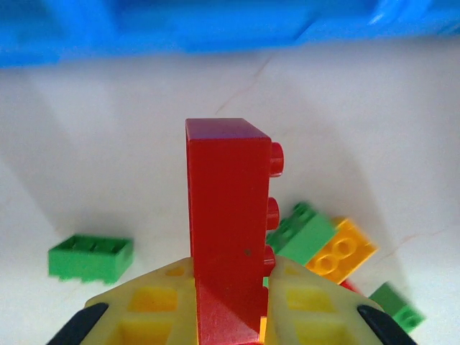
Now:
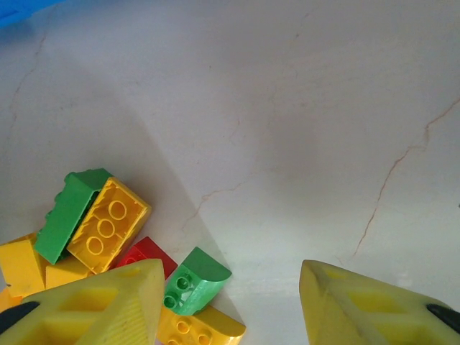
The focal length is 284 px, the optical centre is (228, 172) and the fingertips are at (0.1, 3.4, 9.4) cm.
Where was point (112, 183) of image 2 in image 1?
[346, 223]
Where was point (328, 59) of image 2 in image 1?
out of view
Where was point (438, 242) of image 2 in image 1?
out of view
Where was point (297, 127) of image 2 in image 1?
out of view
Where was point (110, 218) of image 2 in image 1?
[334, 254]
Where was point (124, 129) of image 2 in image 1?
[340, 166]
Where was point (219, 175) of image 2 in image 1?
[424, 220]
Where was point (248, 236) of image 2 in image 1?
[437, 275]
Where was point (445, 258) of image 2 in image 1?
out of view
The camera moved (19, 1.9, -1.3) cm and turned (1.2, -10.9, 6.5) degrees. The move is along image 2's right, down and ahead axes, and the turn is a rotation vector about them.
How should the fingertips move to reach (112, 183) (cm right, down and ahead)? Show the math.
Match in image 1: (346, 223)
Lens distortion: small
With the camera's turn undone = (346, 223) rotated by (-1.2, 10.9, -6.5) degrees = (422, 217)
Shift in x = 422 - 112 = 310 px
Pixels from centre = 422 - 228 = 194 px
Depth = (focal length × move right - pixels from centre × move ahead) / shift = (284 × 19 - 194 × (-1.3)) / 310 = (5396 - (-252.2)) / 310 = 5648.2 / 310 = 18.2 cm
Right of the camera = (x - centre x) × depth / focal length = (112 - 228) × 18.2 / 284 = -7.4 cm
Down from the camera = (y - centre y) × depth / focal length = (183 - 172) × 18.2 / 284 = 0.7 cm
From the fingertips = (right, down, depth) - fingertips = (-7.4, 0.7, 18.2) - (0.1, 3.4, 9.4) = (-7.5, -2.7, 8.8) cm
Would the fingertips close on that exact spot? no
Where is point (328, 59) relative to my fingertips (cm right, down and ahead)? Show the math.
Match in image 1: out of view, so can't triangulate
Depth ≈ 16.5 cm
Right of the camera = (x - centre x) × depth / focal length = (328 - 228) × 16.5 / 284 = 5.8 cm
Down from the camera = (y - centre y) × depth / focal length = (59 - 172) × 16.5 / 284 = -6.6 cm
From the fingertips = (right, down, depth) - fingertips = (5.8, -6.6, 16.5) - (0.1, 3.4, 9.4) = (5.7, -10.0, 7.1) cm
Would the fingertips close on that exact spot? no
